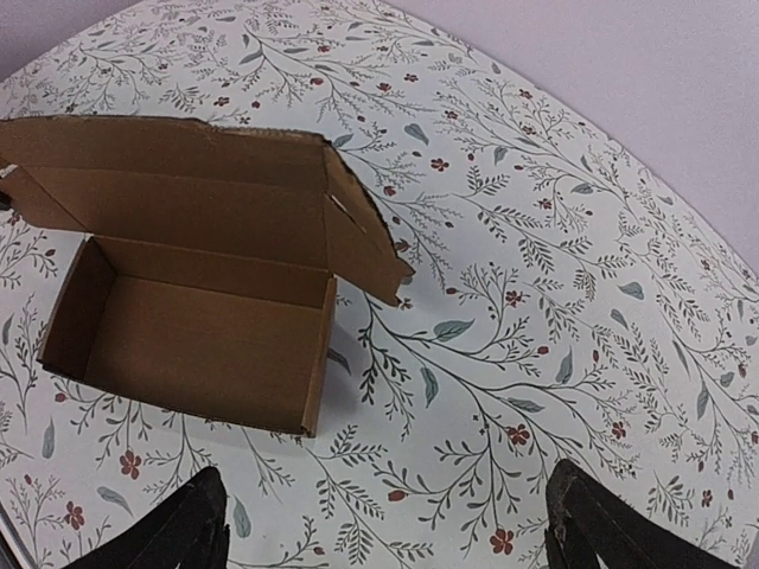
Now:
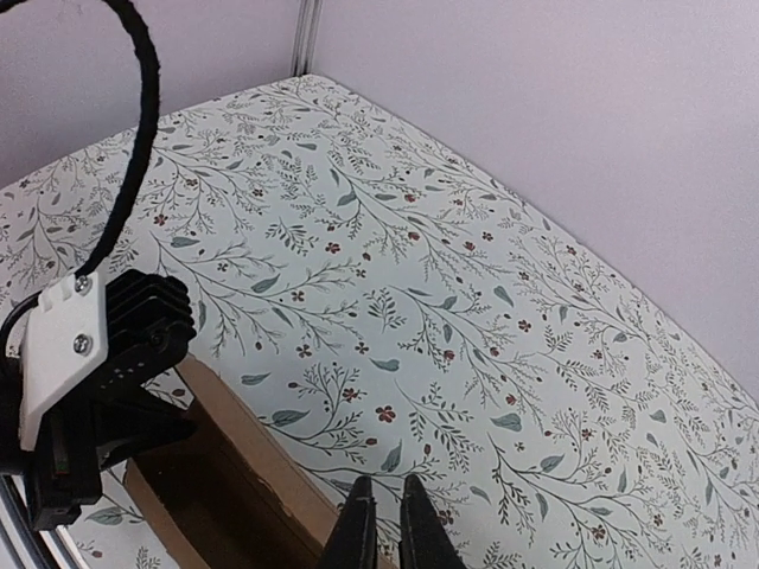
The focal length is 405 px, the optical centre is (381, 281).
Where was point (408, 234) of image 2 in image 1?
[310, 80]
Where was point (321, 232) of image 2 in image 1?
[215, 90]
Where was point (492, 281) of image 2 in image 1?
[405, 119]
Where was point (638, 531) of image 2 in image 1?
[585, 442]
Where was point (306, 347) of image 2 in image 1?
hidden
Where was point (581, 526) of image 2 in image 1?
[490, 422]
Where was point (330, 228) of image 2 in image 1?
[225, 84]
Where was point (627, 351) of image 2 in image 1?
[592, 205]
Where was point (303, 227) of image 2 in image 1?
[197, 87]
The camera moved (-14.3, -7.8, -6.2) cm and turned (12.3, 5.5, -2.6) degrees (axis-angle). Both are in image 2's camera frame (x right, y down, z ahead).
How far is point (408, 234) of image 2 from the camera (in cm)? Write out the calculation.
Same point in image 1: (310, 80)
Lens distortion: too large to triangulate
Depth ≈ 49.6 cm
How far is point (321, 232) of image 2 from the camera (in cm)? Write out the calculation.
Same point in image 1: (215, 90)
Lens distortion: too large to triangulate
Depth ≈ 46.4 cm
